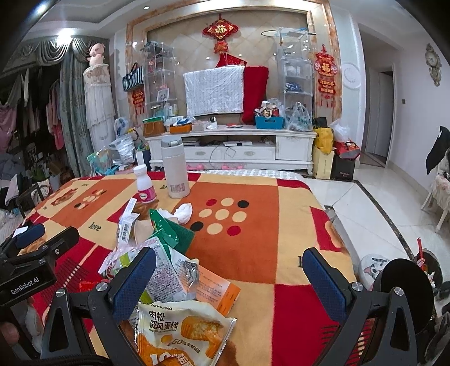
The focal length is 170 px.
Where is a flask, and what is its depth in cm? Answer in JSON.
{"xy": [175, 169], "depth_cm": 45.0}
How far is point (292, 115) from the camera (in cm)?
153.9
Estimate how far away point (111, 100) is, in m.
1.93
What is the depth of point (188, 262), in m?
0.22
